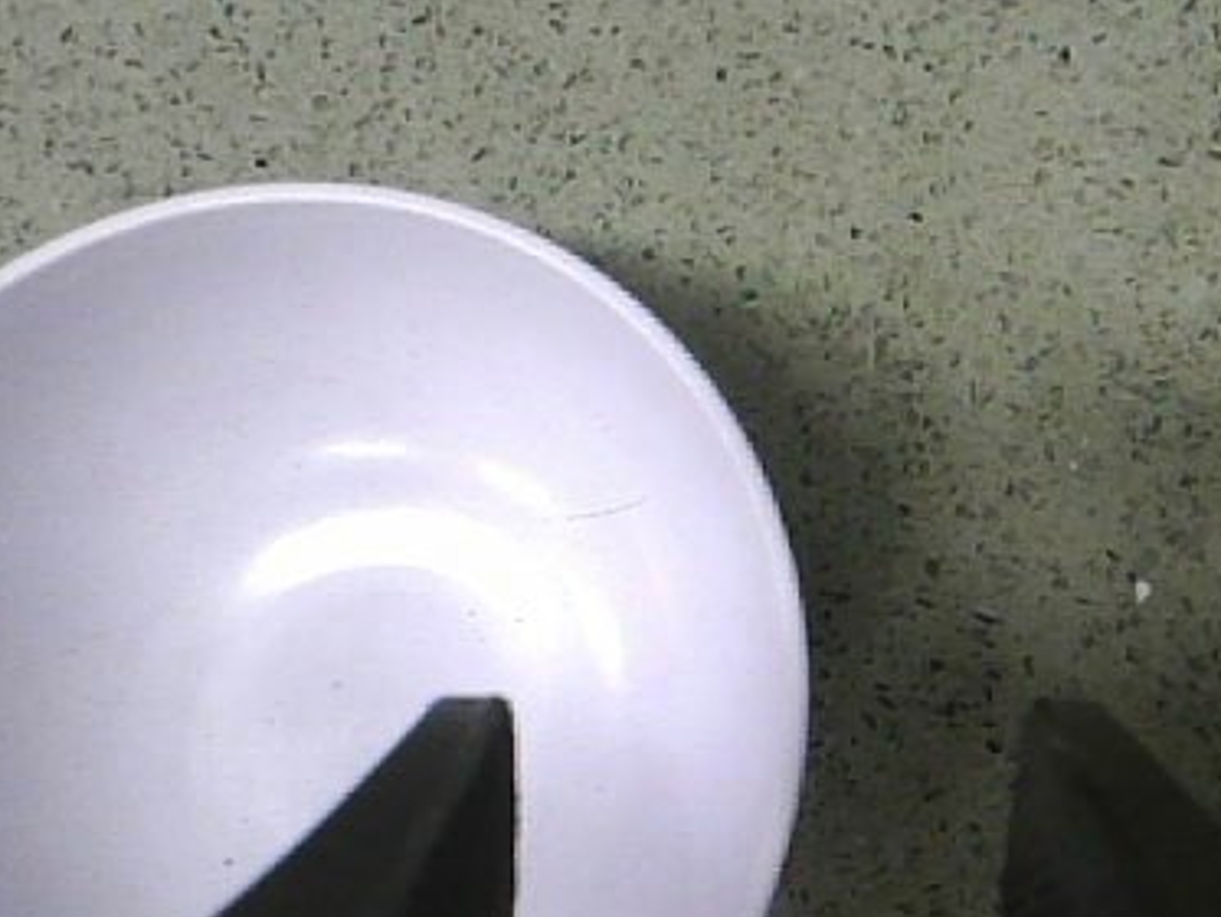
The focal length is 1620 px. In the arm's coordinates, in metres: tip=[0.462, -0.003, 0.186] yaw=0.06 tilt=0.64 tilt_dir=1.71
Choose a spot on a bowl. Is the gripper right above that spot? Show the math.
Bowl: at (220, 663)
Spot straight below the gripper: (795, 835)
Error right in the picture ≈ -0.088 m
Error up in the picture ≈ 0.025 m
Picture right, in the arm's axes = (cos(yaw), sin(yaw)) = (cos(0.06), sin(0.06)) = (0.998, 0.060)
Picture up, in the arm's axes = (-sin(yaw), cos(yaw)) = (-0.060, 0.998)
Move = error right * picture right + error up * picture up = -0.088 * (0.998, 0.060) + 0.025 * (-0.060, 0.998) = (-0.089, 0.020) m
Goal = tip + move = (0.462, -0.003) + (-0.089, 0.020) = (0.373, 0.017) m
Distance to move = sqrt((-0.089)^2 + 0.020^2) = 0.091 m
Lined up (within 0.02 m)? 0.091 >= 0.02, so no
